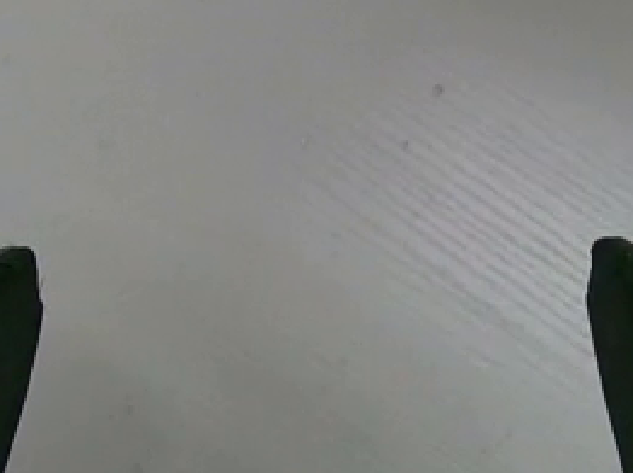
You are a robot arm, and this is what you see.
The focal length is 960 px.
Q1. At what distance from the camera does the point at 629,278 appear?
a. 84cm b. 24cm c. 13cm d. 45cm
A1. c.

Q2. Find the distance between the point at 47,117 and the camera.
a. 32cm b. 55cm
A2. a.

Q3. What's the distance from my viewpoint to the point at 440,121?
a. 31cm b. 19cm
A3. a.

